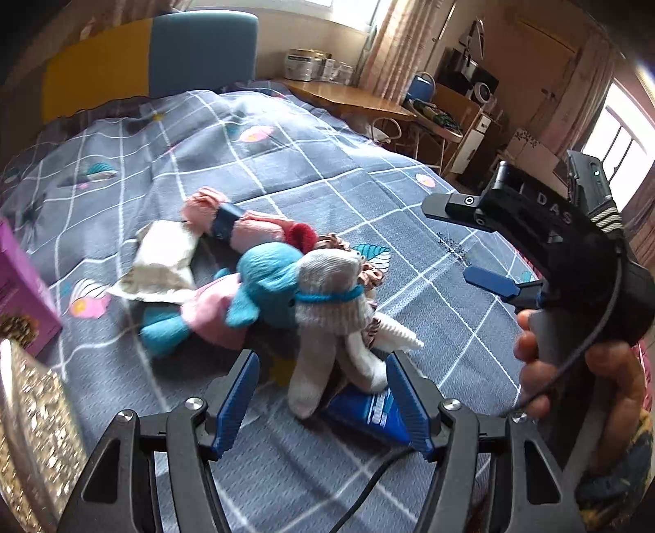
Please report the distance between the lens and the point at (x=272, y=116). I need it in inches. 16.8 in
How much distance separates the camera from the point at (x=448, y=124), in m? 1.236 m
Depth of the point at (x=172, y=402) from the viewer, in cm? 16.1 cm
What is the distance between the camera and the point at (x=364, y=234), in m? 0.333 m
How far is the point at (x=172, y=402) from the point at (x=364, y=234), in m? 0.296 m
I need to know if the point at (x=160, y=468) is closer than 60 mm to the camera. Nope
